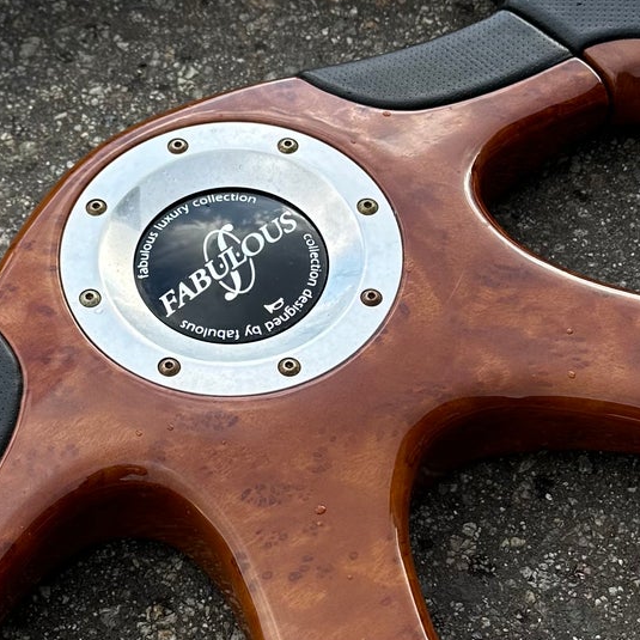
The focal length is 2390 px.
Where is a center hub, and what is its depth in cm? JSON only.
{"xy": [230, 258], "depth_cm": 71.1}
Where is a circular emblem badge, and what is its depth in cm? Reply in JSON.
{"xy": [230, 264], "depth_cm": 71.0}
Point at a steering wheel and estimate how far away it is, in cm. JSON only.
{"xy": [262, 412], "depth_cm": 68.0}
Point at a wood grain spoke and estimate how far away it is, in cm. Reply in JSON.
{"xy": [603, 364], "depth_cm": 68.7}
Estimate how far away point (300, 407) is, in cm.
68.1
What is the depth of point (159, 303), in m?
0.705
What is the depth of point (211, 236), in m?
0.716
